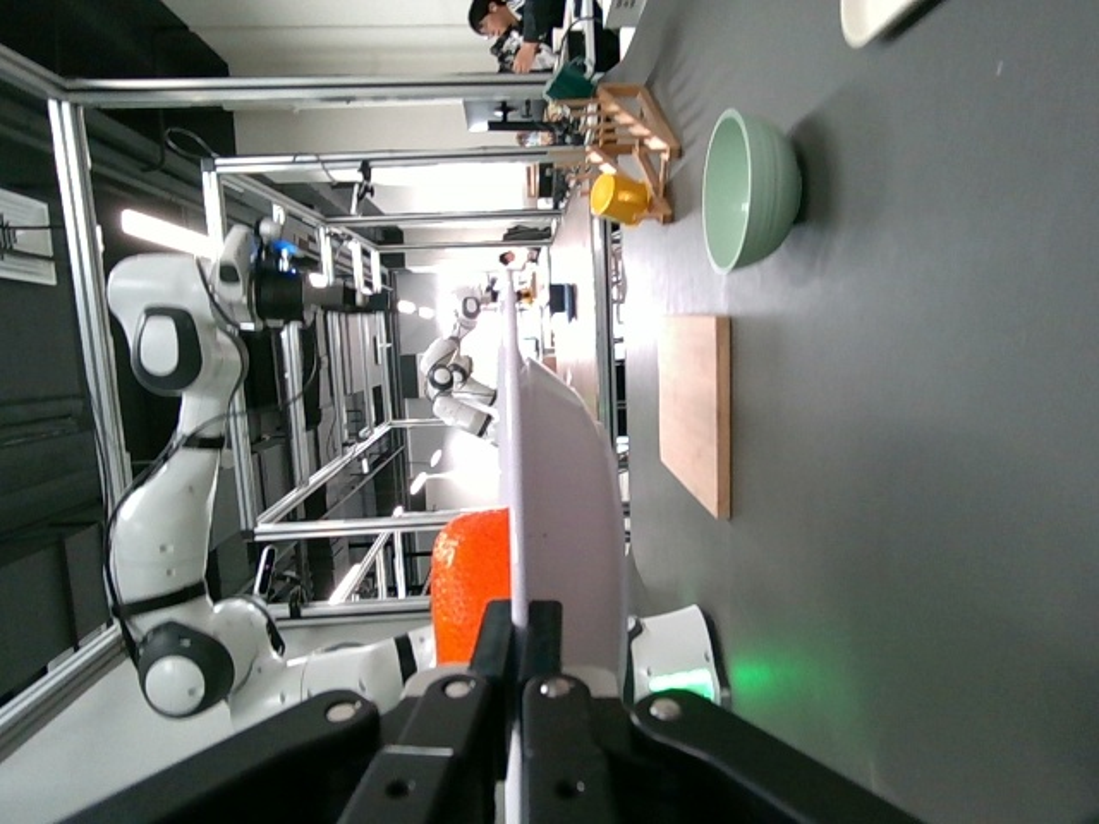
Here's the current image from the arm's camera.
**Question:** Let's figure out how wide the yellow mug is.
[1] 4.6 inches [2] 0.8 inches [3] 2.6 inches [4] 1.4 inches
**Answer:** 3

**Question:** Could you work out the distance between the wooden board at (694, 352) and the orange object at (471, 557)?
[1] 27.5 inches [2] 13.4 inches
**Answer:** 1

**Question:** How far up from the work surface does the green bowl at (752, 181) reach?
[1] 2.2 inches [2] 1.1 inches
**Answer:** 1

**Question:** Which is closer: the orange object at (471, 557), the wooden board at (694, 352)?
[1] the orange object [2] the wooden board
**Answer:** 1

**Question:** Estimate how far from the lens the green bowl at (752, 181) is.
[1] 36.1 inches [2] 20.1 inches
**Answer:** 2

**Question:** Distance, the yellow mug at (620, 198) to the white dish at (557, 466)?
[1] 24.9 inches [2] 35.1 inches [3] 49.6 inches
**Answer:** 2

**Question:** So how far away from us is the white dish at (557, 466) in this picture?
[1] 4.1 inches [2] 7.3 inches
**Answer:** 2

